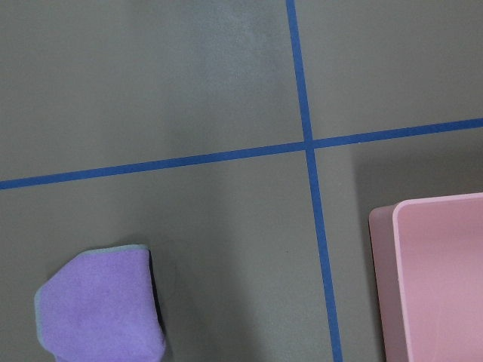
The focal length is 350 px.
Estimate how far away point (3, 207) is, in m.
0.420
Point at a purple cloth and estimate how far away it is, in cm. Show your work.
Location: (96, 316)
Opposite edges: (36, 318), (154, 302)
Apparent span = sqrt((154 - 36)^2 + (318 - 302)^2) = 119 px
Real span ≈ 13.4 cm
Depth = focal length * real span / apparent span = 350 * 13.4 / 119 = 39.4 cm
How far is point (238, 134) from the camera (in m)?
0.408
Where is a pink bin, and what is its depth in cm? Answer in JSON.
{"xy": [426, 239], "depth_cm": 38.4}
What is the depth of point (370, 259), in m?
0.390
